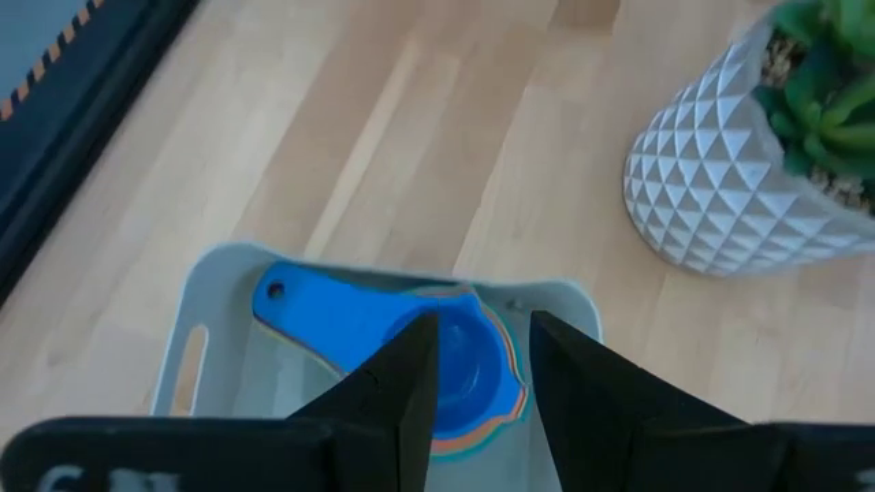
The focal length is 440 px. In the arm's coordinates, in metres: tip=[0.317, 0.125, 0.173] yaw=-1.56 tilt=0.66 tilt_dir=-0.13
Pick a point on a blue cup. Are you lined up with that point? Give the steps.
Blue cup: at (469, 362)
Spot straight below the gripper: (426, 363)
Gap right in the image: about 0.017 m
Gap up in the image: about -0.002 m
Image right, in the arm's axes = (cos(yaw), sin(yaw)) = (cos(-1.56), sin(-1.56)) = (0.011, -1.000)
Image up, in the arm's axes = (-sin(yaw), cos(yaw)) = (1.000, 0.011)
Move = gap right * image right + gap up * image up = 0.017 * (0.011, -1.000) + (-0.002) * (1.000, 0.011) = (-0.002, -0.017) m
Target = tip + move = (0.317, 0.125) + (-0.002, -0.017) = (0.315, 0.108) m
Distance to move = sqrt((-0.002)^2 + (-0.017)^2) = 0.017 m
Lined up (within 0.02 m)? 0.017 < 0.02, so yes
